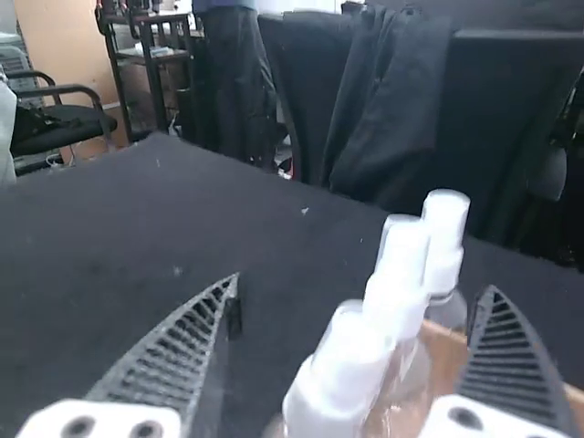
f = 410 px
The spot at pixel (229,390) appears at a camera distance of 253 millimeters.
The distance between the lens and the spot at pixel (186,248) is 383 millimeters.
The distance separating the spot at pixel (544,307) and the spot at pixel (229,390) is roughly 236 millimeters.
